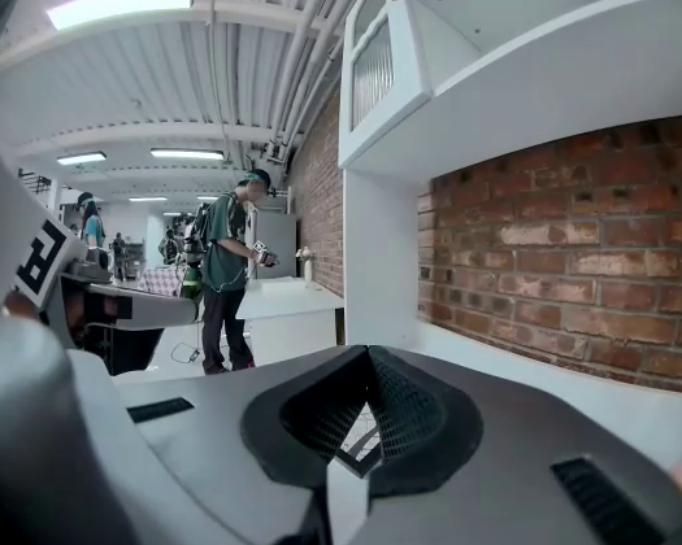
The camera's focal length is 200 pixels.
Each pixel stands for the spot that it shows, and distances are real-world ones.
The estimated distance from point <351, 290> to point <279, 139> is 285 cm.
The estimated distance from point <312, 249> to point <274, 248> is 70 cm.
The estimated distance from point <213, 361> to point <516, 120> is 199 cm.
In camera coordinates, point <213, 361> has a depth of 139 cm.
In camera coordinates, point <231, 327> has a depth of 155 cm.
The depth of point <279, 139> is 240 cm.
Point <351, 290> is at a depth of 49 cm.
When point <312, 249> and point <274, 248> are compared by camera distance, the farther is point <274, 248>.
